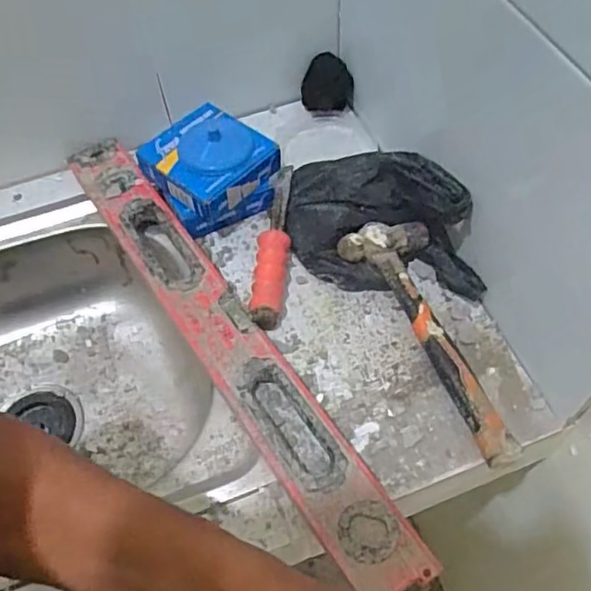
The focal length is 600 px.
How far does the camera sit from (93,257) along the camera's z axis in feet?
2.358

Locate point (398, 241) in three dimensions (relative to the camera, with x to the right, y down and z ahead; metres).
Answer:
(0.104, -0.054, 0.604)

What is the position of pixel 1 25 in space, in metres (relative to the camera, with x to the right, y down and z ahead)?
(-0.300, -0.275, 0.622)

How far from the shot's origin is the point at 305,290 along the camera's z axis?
612 mm

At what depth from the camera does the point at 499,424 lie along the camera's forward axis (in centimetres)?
49.5

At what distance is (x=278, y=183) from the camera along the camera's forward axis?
66.0 centimetres

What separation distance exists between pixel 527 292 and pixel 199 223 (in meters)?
0.434

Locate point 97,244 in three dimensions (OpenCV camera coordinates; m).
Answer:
(-0.233, -0.060, 0.709)

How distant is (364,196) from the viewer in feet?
1.976

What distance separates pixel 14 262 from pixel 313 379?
38.9 cm

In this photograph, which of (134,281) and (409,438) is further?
(134,281)

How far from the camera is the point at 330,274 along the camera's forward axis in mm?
605

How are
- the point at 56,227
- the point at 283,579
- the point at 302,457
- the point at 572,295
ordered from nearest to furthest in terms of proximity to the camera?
the point at 283,579, the point at 302,457, the point at 56,227, the point at 572,295

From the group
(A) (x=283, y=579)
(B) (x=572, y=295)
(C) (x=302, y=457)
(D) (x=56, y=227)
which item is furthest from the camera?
(B) (x=572, y=295)

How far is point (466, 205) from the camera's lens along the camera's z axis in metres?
0.546

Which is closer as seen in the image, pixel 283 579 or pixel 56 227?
pixel 283 579

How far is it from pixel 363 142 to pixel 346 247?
215mm

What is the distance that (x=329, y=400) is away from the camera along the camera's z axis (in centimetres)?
54.5

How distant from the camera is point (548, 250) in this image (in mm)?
760

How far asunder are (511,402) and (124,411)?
42.1 centimetres

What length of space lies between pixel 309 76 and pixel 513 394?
1.471ft

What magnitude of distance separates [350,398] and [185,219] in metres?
0.256

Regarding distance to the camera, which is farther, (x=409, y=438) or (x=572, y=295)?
(x=572, y=295)
